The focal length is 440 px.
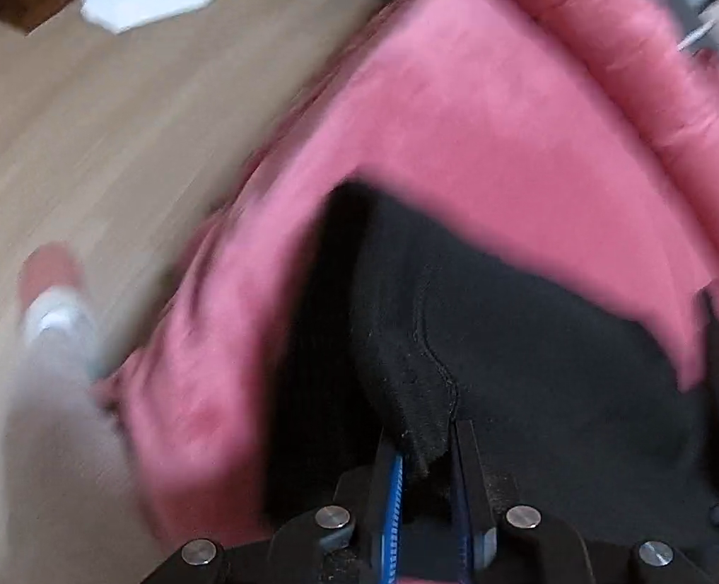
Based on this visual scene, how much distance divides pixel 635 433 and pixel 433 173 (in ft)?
0.86

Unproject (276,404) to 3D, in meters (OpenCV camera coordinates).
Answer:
(-0.037, 0.047, 0.181)

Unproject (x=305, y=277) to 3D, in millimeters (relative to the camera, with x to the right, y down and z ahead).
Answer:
(-27, -7, 218)

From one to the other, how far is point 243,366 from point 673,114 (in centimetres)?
79.1

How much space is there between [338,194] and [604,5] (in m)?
0.62

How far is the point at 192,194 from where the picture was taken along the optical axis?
729 mm

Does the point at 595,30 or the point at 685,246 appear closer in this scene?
the point at 595,30

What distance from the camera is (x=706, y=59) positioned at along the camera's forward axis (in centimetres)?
122.7

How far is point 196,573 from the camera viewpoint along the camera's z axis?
0.06 m

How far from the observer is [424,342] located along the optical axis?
21.1 cm

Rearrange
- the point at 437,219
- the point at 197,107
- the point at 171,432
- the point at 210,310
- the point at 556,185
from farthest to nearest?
the point at 197,107 > the point at 556,185 > the point at 437,219 > the point at 210,310 > the point at 171,432

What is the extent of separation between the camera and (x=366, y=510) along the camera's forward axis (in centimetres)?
8.2

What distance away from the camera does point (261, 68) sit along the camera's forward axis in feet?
3.02

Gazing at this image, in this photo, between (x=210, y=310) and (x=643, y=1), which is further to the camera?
(x=643, y=1)

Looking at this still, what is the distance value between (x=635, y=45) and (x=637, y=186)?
0.825ft

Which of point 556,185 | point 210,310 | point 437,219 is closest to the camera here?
point 210,310

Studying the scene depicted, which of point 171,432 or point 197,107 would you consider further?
point 197,107

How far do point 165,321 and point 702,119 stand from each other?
0.89 meters

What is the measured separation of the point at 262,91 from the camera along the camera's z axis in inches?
35.40

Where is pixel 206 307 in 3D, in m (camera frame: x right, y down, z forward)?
(-0.071, 0.007, 0.193)

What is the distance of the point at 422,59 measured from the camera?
376 mm

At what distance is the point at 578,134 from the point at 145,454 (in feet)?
1.90

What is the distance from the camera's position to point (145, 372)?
6.78 inches
